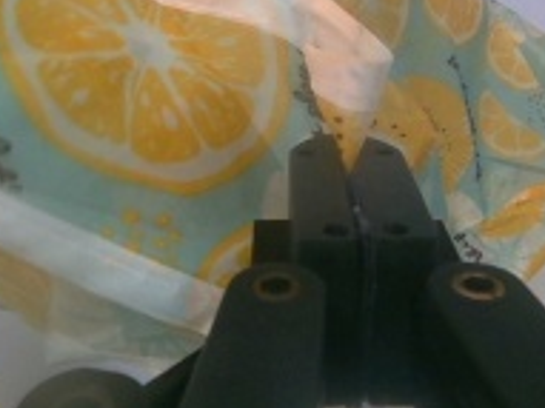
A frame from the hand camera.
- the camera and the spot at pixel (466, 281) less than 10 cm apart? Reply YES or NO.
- YES.
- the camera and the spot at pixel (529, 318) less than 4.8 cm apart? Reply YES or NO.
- NO.
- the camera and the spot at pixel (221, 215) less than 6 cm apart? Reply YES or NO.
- NO.
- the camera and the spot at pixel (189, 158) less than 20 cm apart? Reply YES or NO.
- YES.
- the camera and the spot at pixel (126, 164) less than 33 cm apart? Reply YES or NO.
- YES.
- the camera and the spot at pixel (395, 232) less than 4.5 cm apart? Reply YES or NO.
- NO.
